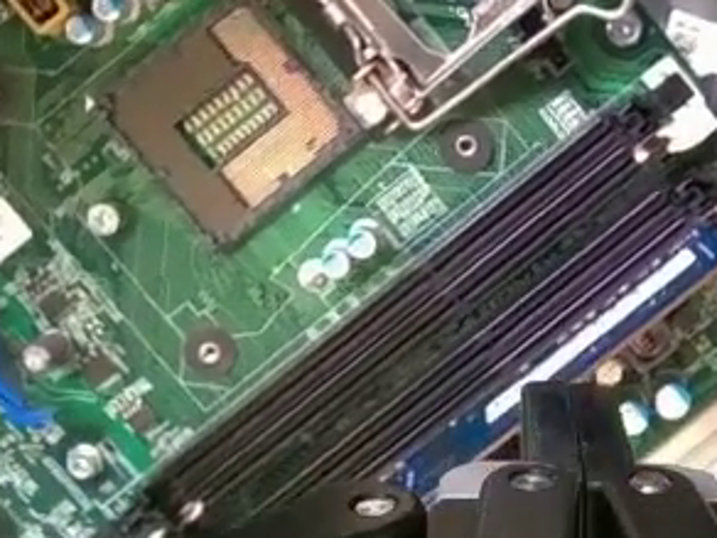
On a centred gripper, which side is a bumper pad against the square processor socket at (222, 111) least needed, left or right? right
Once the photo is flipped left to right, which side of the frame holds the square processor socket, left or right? right
